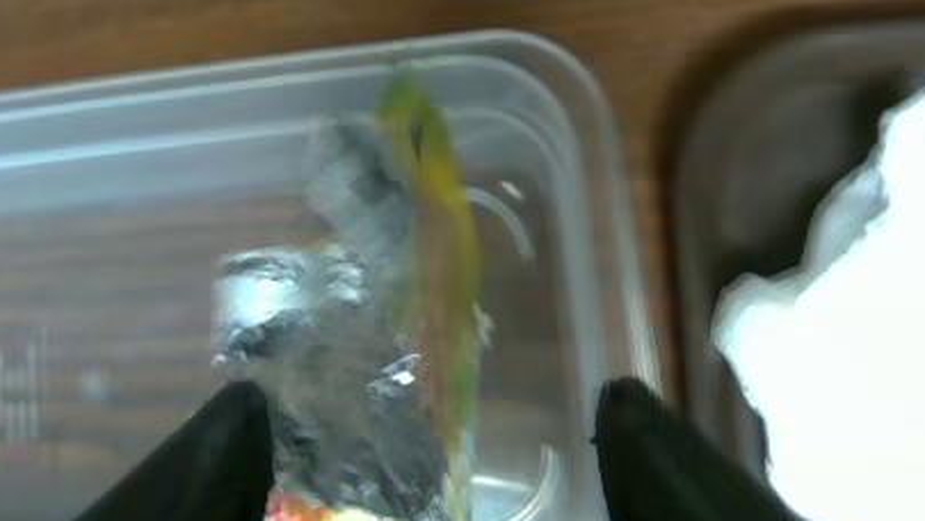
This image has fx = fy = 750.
**Question:** how far to the white tissue at 903,350 from the fingertips
Round it. Tell me briefly.
**Answer:** The white tissue at 903,350 sits 15 cm from the gripper's fingertips.

